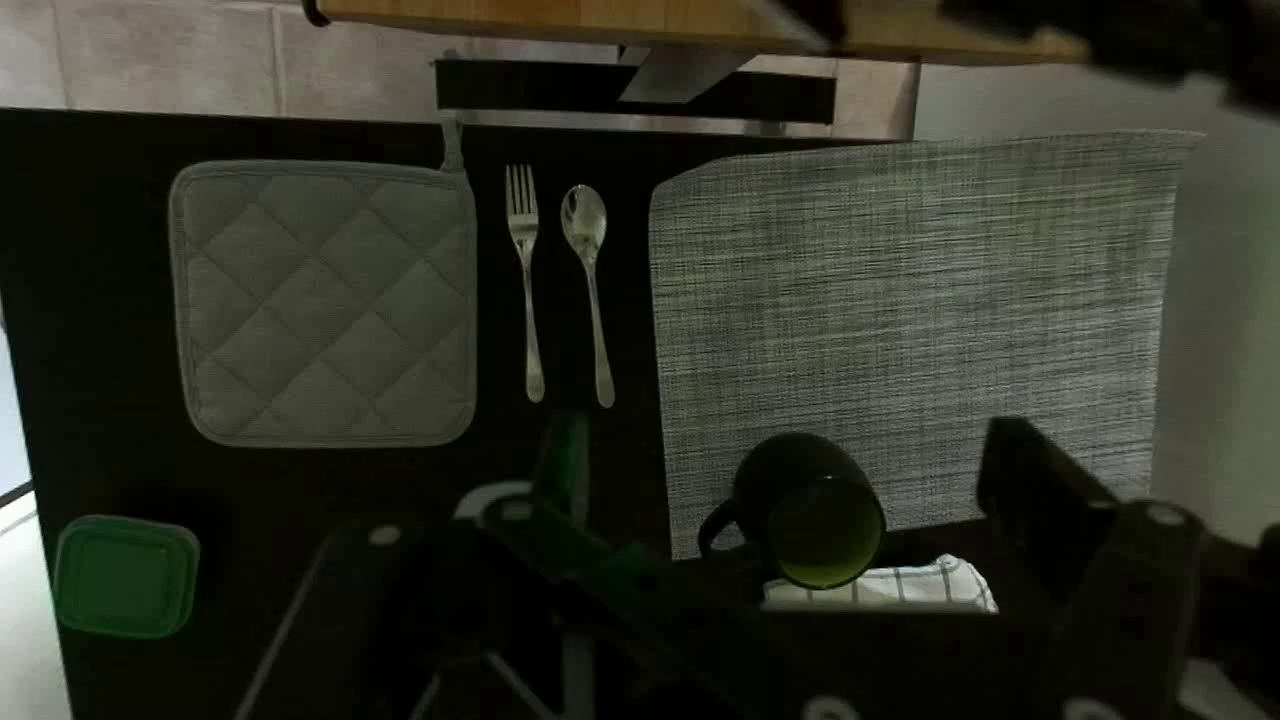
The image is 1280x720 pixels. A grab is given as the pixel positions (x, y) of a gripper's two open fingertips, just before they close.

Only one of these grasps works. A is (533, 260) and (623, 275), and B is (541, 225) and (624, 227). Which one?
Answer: B

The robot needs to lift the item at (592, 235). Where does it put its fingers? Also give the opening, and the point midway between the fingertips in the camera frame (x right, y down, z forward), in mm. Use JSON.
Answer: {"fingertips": [[549, 224], [617, 224]], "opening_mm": 50, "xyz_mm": [-45, -103, 547]}

